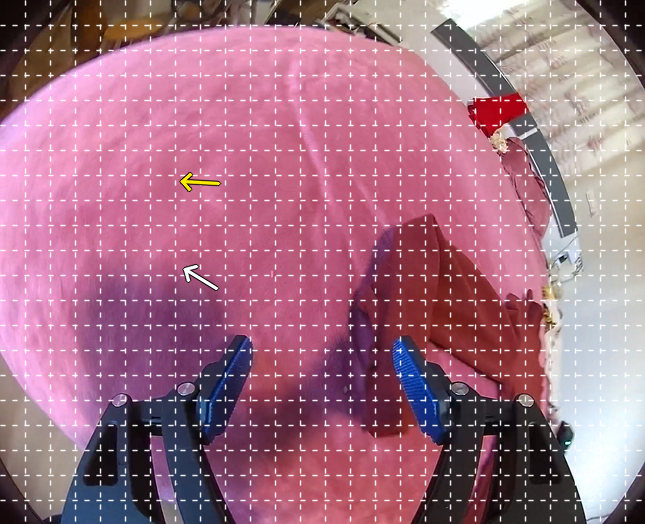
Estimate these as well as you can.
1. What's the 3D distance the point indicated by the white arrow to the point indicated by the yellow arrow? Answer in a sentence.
The distance is about 2.0 in.
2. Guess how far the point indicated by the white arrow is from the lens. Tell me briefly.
4.2 in from the camera.
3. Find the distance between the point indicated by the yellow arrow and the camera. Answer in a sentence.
Its depth is about 4.5 in.
